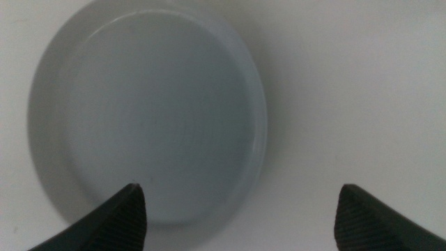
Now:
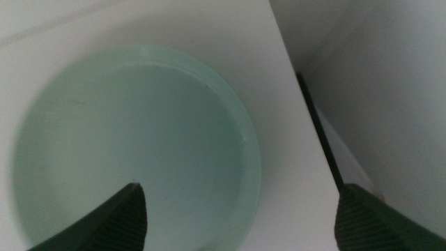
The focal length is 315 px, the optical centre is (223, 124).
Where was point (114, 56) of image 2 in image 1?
out of view
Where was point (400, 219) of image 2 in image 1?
on the gripper
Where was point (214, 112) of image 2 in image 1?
out of view
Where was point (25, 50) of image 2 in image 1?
out of view
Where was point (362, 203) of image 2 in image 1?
on the gripper
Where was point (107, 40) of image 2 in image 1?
out of view
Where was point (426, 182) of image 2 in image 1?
out of view
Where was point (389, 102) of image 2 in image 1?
out of view
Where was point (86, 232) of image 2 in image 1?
on the gripper
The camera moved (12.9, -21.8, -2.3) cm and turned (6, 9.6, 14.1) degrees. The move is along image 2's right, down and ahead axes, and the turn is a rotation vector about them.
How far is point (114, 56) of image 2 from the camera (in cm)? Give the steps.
Match in image 1: out of view, so can't triangulate
Estimated depth ≈ 25.5 cm
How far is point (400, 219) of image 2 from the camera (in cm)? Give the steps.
Match in image 1: it moves with the camera, so can't triangulate
Estimated depth ≈ 8.8 cm
